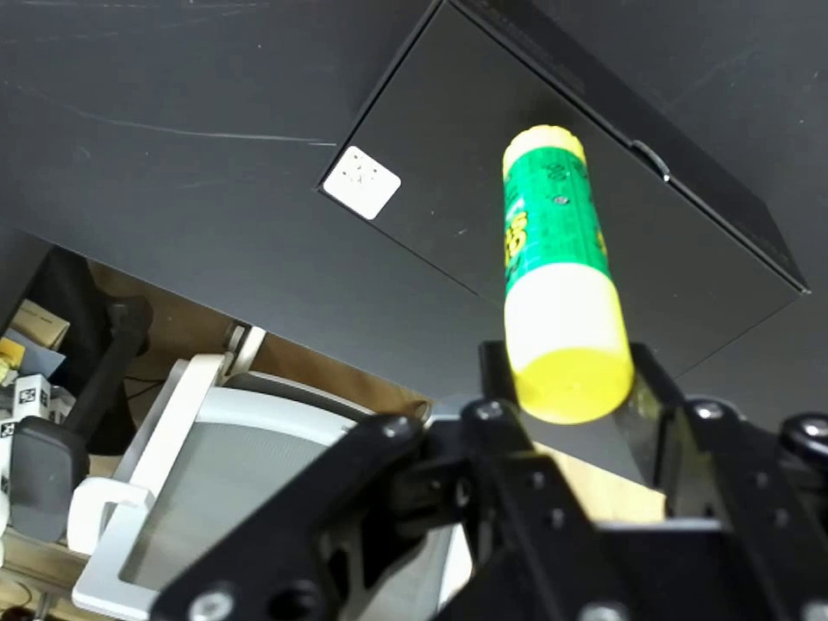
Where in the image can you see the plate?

I don't see a plate.

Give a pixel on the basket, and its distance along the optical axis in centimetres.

The camera can't see the basket from here.

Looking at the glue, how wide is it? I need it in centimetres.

roughly 2.9 cm

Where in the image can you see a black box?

column 431, row 165

